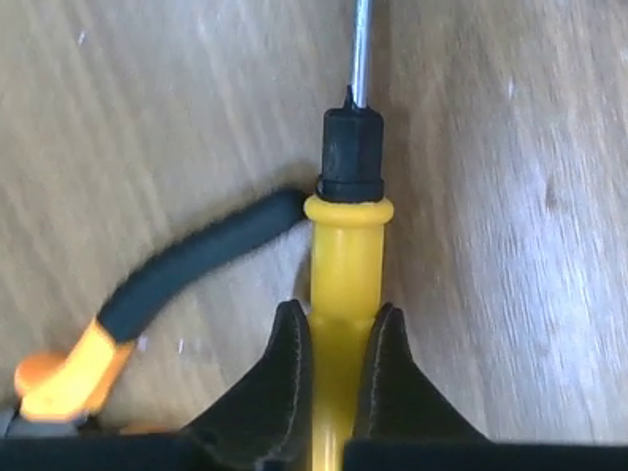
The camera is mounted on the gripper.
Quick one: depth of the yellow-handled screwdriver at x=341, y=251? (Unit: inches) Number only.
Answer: 4.9
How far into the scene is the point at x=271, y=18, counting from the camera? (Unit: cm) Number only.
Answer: 13.6
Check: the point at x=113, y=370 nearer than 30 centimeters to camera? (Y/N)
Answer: Y
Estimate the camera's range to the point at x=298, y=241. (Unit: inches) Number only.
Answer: 6.1
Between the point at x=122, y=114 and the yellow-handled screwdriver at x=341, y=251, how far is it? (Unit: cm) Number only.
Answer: 6.4
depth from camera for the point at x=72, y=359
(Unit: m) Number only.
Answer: 0.161
